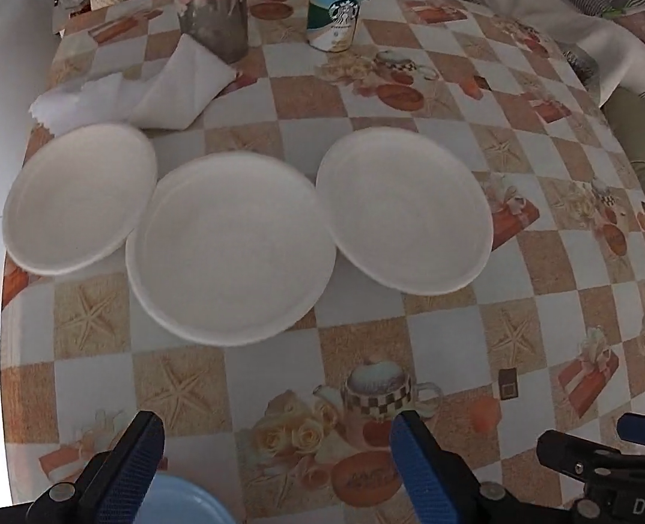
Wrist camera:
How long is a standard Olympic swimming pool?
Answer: 50 metres
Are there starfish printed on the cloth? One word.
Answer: Yes
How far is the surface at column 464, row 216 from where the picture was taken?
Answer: roughly 27.1 cm
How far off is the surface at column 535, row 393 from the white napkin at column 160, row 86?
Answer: roughly 41.1 cm
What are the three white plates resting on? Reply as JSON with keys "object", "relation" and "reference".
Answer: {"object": "three white plates", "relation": "on", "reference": "checkered tablecloth"}
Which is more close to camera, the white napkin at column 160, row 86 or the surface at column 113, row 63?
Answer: the white napkin at column 160, row 86
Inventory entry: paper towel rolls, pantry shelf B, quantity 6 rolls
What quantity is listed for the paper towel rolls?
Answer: The listed quantity is 6 rolls.
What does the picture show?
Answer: Three white plates sit on a table with a patterned checkered cloth, with a white napkin and cups behind them and gripper fingers in the foreground.
